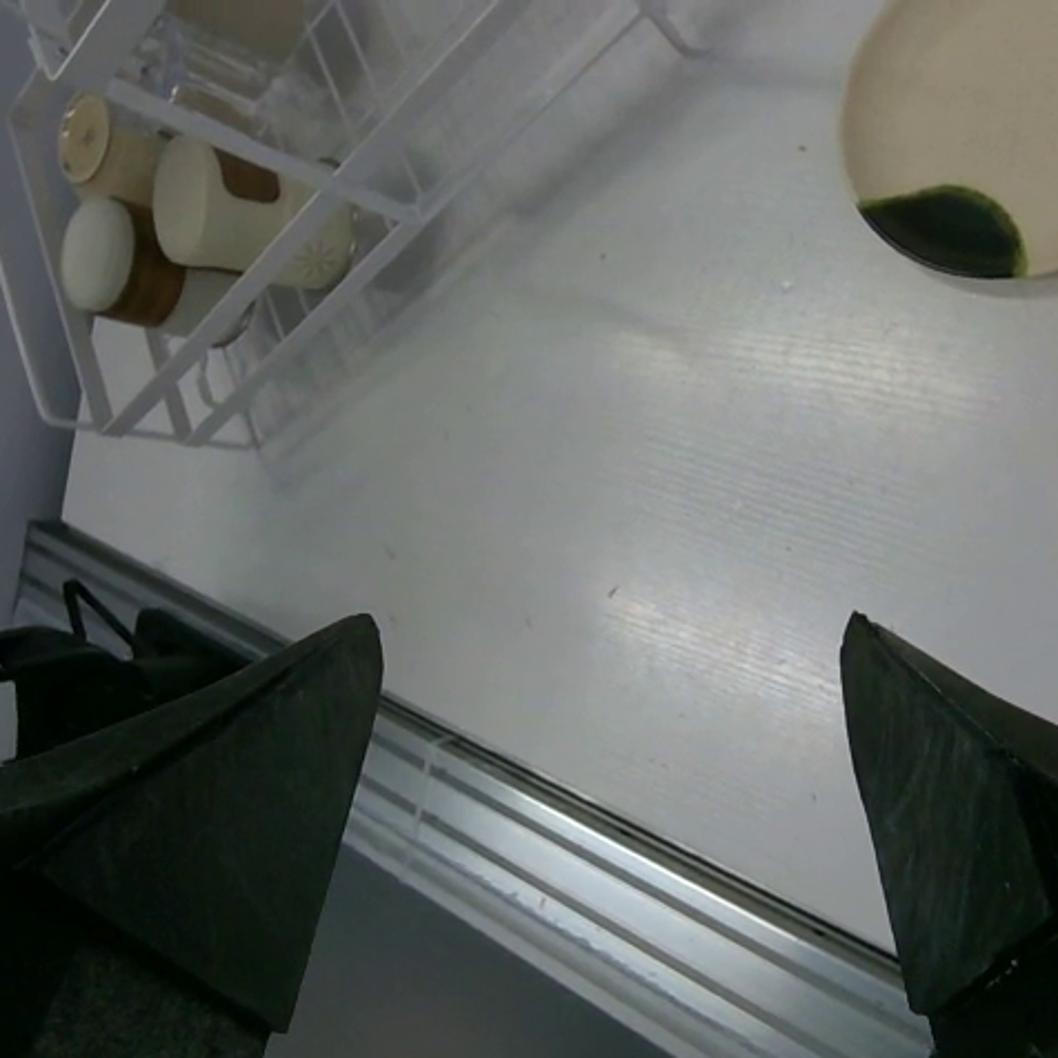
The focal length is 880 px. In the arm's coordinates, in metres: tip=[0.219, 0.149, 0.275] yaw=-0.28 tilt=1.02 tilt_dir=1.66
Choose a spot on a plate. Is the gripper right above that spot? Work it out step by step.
Plate: at (1023, 132)
Going straight down, the gripper lands at: (951, 594)
Offset right in the image ≈ 0.033 m
Offset up in the image ≈ 0.195 m
Image right, in the arm's axes = (cos(yaw), sin(yaw)) = (cos(-0.28), sin(-0.28)) = (0.961, -0.276)
Image up, in the arm's axes = (-sin(yaw), cos(yaw)) = (0.276, 0.961)
Move = offset right · image right + offset up · image up = 0.033 · (0.961, -0.276) + 0.195 · (0.276, 0.961) = (0.086, 0.178) m
New position = tip + move = (0.219, 0.149) + (0.086, 0.178) = (0.305, 0.327) m
Length of the move = √(0.086² + 0.178²) = 0.198 m
Lined up (within 0.02 m)? 0.198 ≥ 0.02, so no
